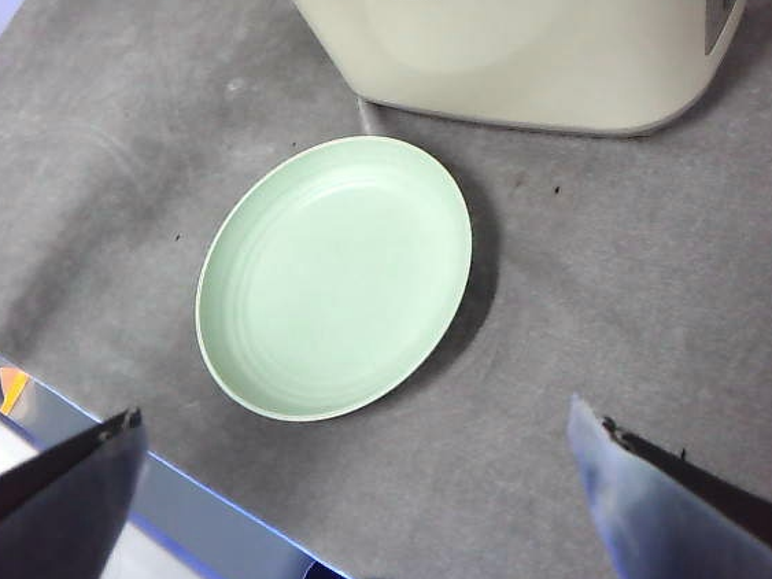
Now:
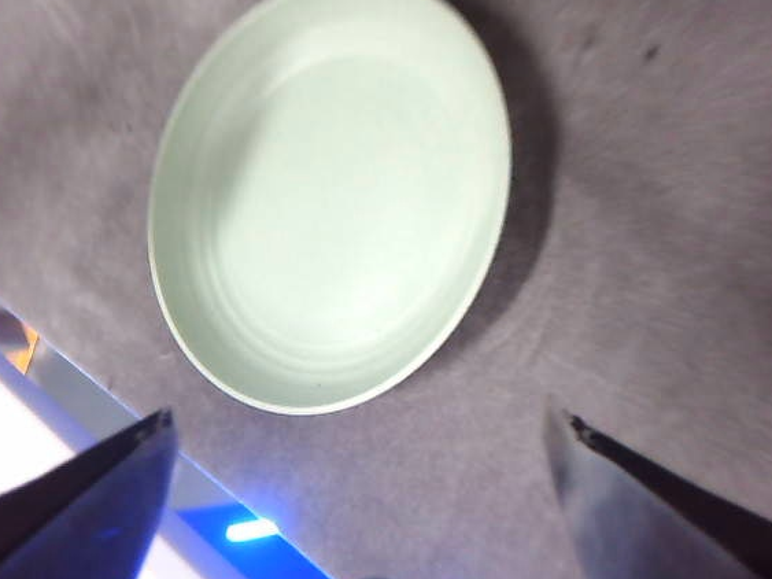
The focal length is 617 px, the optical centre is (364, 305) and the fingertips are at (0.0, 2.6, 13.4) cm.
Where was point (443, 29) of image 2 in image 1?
[427, 169]
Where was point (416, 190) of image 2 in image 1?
[404, 269]
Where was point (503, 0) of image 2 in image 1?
[464, 158]
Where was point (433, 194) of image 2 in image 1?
[417, 271]
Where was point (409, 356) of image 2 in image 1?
[395, 374]
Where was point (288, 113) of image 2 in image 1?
[312, 222]
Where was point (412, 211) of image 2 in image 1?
[401, 283]
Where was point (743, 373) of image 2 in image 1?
[621, 373]
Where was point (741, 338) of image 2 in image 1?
[618, 351]
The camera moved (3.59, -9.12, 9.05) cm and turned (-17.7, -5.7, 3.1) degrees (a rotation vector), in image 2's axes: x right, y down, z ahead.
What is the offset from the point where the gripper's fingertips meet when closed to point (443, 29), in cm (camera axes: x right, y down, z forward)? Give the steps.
Same point in image 1: (427, 169)
Lens distortion: small
Without the rotation = (427, 169) rotated by (17.7, 5.7, -3.1) degrees = (489, -63)
Disparity in y = -63 - 29 = -92 px
Pixels from centre = -63 - 305 = -368 px
Depth = (focal length × move down - pixels from centre × move ahead) / disparity = (617 × (-9.12) - (-368) × 9.05) / (-92) = (-5627.04 - (-3330.4)) / (-92) = -2296.64 / (-92) = 25.0 cm
Right of the camera = (x - centre x) × depth / focal length = (443 - 364) × 25.0 / 617 = 3.2 cm
Down from the camera = (y - centre y) × depth / focal length = (29 - 305) × 25.0 / 617 = -11.2 cm
From the fingertips = (right, down, depth) - fingertips = (3.2, -11.2, 25.0) - (0.0, 2.6, 13.4) = (3.2, -13.8, 11.6) cm
Between the fingers? no
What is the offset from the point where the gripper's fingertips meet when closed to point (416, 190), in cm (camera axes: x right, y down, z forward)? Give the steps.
Same point in image 1: (404, 269)
Lens distortion: small
Without the rotation = (404, 269) rotated by (17.7, 5.7, -3.1) degrees = (464, 62)
Disparity in y = 62 - 190 = -128 px
Pixels from centre = 62 - 305 = -243 px
Depth = (focal length × move down - pixels from centre × move ahead) / disparity = (617 × (-9.12) - (-243) × 9.05) / (-128) = (-5627.04 - (-2199.15)) / (-128) = -3427.89 / (-128) = 26.8 cm
Right of the camera = (x - centre x) × depth / focal length = (416 - 364) × 26.8 / 617 = 2.3 cm
Down from the camera = (y - centre y) × depth / focal length = (190 - 305) × 26.8 / 617 = -5.0 cm
From the fingertips = (right, down, depth) - fingertips = (2.3, -5.0, 26.8) - (0.0, 2.6, 13.4) = (2.3, -7.6, 13.4) cm
Between the fingers? no
